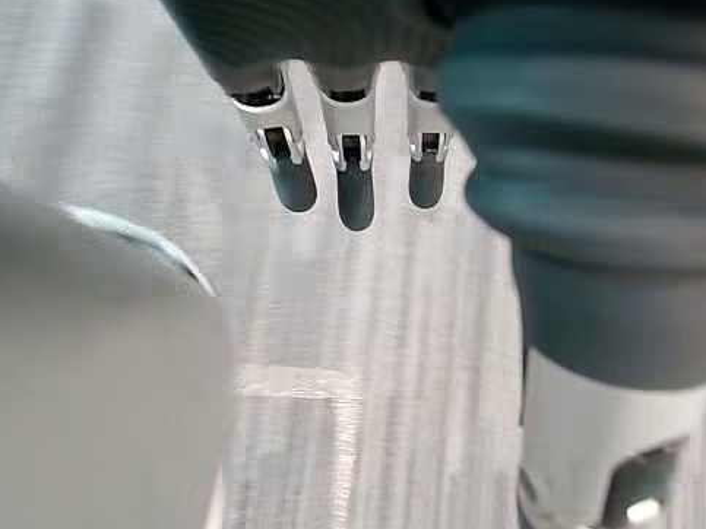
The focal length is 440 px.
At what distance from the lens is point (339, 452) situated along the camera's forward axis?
1.833 ft

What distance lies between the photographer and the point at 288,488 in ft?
1.72

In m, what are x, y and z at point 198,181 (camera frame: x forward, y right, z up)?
(0.522, -0.177, 0.094)

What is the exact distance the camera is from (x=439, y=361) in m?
0.64

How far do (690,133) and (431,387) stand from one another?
2.049 ft

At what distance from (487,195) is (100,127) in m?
0.54

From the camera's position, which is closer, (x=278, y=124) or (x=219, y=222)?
(x=278, y=124)

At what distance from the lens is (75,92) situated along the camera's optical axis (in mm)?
483

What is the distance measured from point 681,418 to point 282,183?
5.57 inches

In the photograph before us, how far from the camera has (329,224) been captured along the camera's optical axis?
58.9 cm

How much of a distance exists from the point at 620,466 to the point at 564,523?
0.74 inches

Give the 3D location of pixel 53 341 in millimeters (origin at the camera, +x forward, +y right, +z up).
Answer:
(187, -123, -32)

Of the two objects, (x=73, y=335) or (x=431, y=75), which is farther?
(x=73, y=335)

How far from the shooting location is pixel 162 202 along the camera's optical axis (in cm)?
50.3

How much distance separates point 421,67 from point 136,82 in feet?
1.73

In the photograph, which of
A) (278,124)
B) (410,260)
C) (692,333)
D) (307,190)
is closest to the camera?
(692,333)

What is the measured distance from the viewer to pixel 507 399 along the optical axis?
687 mm

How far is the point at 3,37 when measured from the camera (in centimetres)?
46.5

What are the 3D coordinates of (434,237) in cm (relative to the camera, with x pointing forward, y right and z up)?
(66.3, 12.5, 4.1)

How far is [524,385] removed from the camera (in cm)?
6.9

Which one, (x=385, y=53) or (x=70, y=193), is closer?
(x=385, y=53)

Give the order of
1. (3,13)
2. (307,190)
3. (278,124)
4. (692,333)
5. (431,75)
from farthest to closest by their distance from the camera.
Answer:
(3,13), (307,190), (278,124), (431,75), (692,333)

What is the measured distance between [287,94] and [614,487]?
10.4cm
